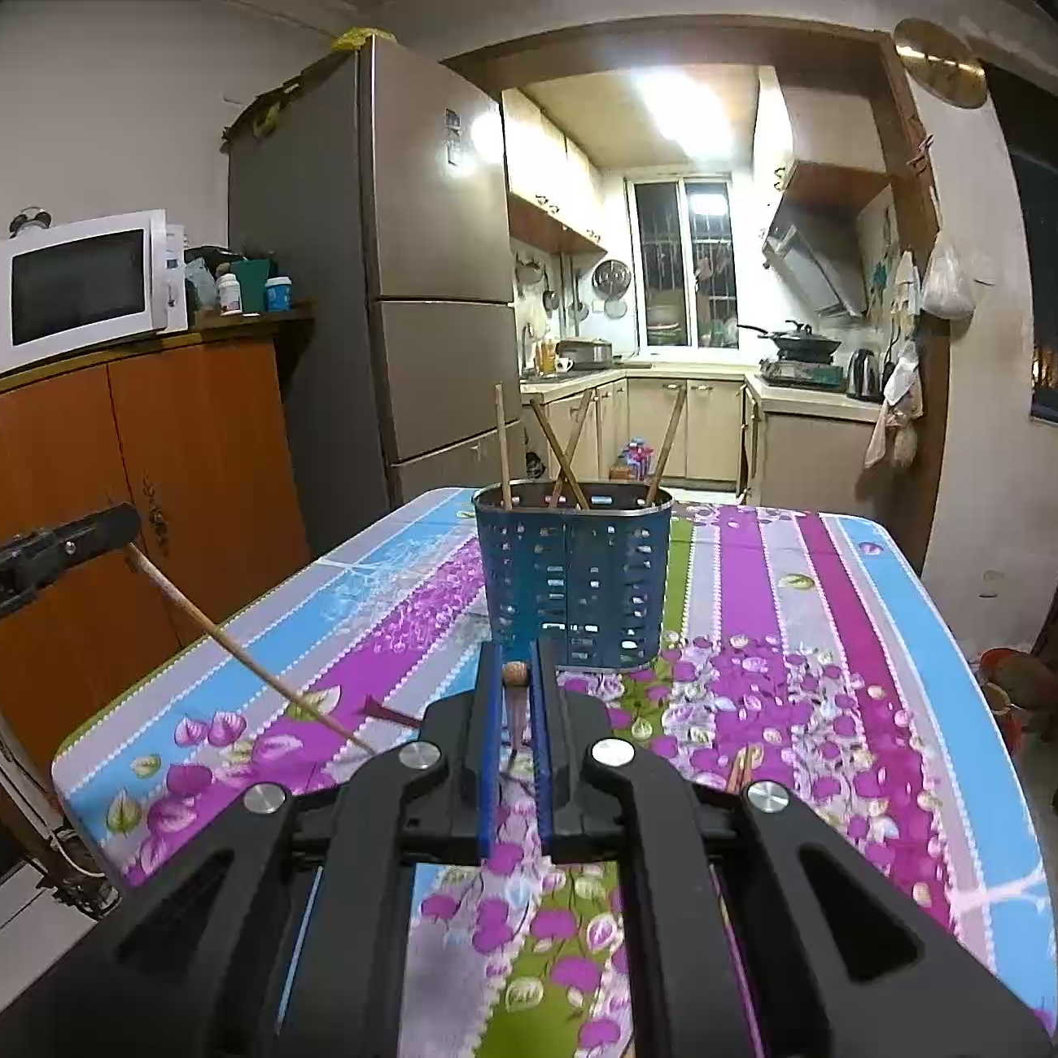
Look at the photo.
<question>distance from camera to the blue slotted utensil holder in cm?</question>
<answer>~36.9 centimetres</answer>
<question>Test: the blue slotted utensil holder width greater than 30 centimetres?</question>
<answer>no</answer>
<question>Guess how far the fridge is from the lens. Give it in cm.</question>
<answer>~81.7 centimetres</answer>
